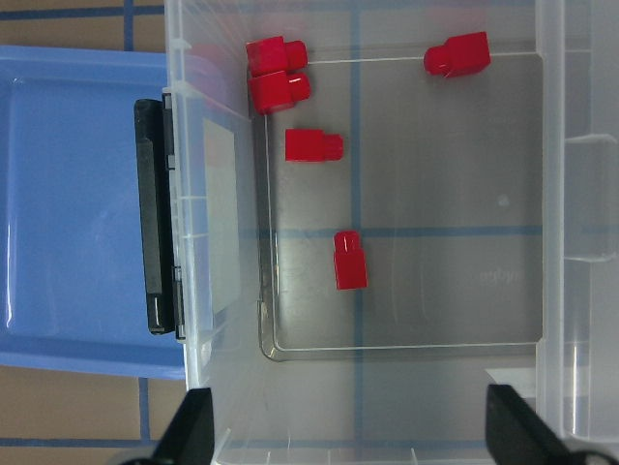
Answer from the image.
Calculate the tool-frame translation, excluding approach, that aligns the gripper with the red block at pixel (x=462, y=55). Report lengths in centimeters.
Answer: Right 12.8 cm, up 19.6 cm
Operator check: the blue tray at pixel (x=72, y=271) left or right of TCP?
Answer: Left
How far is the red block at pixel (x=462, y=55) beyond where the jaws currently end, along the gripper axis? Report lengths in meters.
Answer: 0.291 m
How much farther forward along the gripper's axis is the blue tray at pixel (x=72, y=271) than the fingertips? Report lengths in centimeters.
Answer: 32.7 cm
